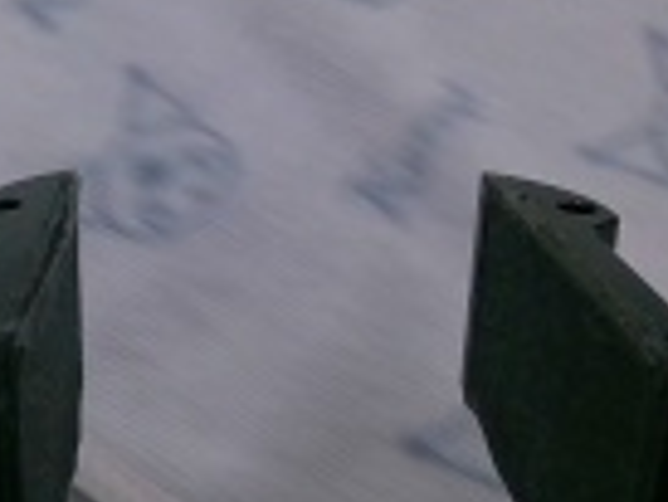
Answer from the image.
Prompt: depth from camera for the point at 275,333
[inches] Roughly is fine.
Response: 6 in

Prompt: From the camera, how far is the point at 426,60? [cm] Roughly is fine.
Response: 17 cm

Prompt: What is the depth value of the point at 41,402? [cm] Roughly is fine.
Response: 8 cm

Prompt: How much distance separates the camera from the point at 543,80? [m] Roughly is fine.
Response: 0.17 m

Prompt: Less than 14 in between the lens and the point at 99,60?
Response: yes

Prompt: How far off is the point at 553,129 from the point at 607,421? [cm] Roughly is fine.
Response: 9 cm

